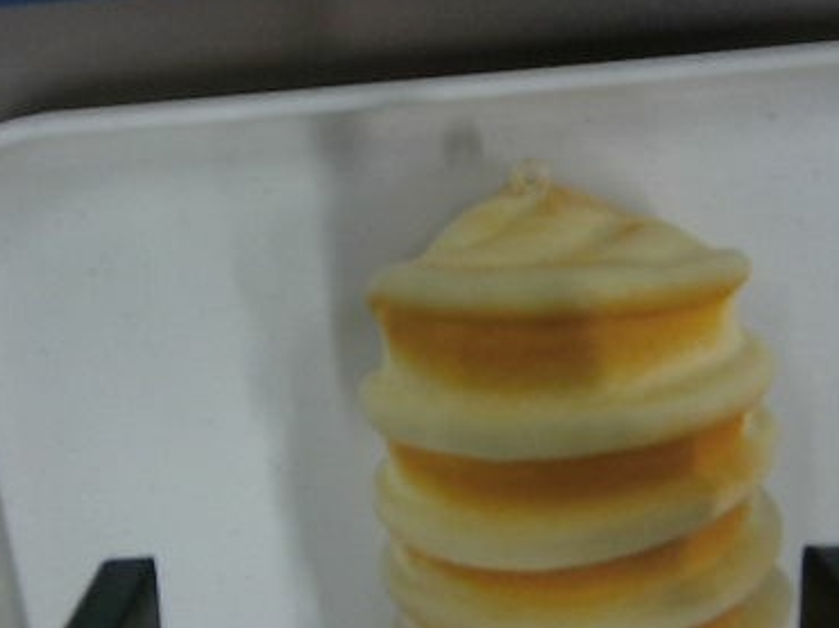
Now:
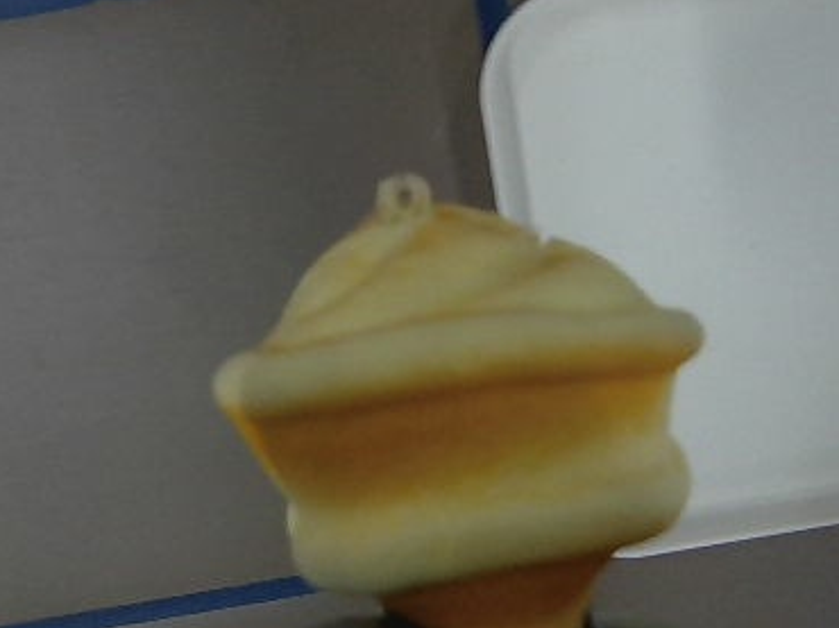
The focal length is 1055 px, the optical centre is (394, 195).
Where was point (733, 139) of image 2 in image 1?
hidden
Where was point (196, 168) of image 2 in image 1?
out of view
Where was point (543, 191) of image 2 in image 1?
[37, 494]
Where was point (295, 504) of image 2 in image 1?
moved
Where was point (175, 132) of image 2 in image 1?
out of view
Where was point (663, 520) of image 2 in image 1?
moved
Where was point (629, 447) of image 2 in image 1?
moved
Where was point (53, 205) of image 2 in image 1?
out of view
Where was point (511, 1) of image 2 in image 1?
out of view
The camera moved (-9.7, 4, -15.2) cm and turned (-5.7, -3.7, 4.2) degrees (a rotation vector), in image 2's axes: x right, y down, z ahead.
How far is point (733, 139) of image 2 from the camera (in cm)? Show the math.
Same point in image 1: hidden, so can't triangulate
Depth by eye ≈ 34.3 cm
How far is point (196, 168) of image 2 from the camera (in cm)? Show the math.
Same point in image 1: out of view, so can't triangulate
Depth by eye ≈ 34.1 cm
